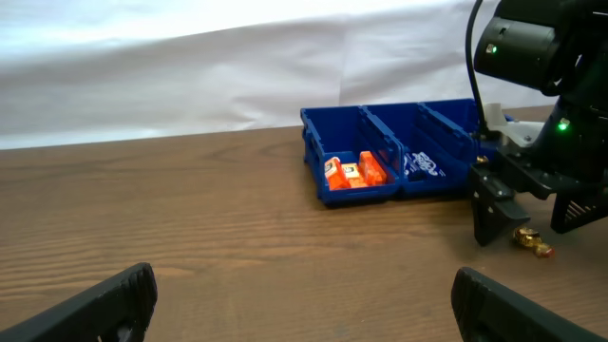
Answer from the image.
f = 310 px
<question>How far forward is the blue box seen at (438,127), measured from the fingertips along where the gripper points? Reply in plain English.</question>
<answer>The approach depth from the fingertips to the blue box seen at (438,127) is about 14.6 in.</answer>
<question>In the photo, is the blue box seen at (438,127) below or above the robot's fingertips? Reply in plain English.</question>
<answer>In the photo, the blue box seen at (438,127) is above the robot's fingertips.</answer>
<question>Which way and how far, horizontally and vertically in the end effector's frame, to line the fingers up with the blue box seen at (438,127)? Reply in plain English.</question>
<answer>To line the gripper up with the blue box seen at (438,127) in its own frame, it should move 7.1 in to the right and 2.7 in down.</answer>
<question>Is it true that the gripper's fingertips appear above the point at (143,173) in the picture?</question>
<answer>No.</answer>
